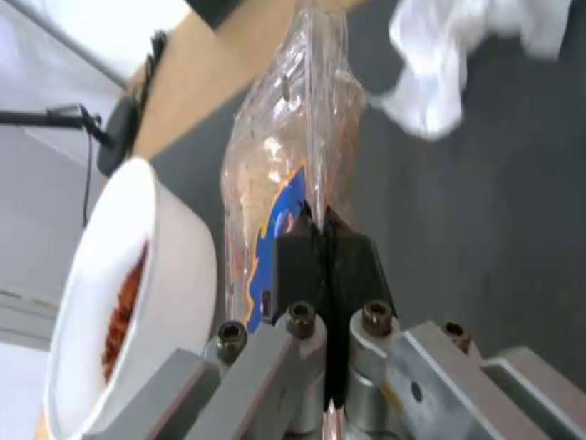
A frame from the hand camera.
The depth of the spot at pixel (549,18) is 0.20 metres.
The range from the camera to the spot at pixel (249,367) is 0.07 metres.
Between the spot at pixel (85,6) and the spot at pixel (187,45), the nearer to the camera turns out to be the spot at pixel (187,45).
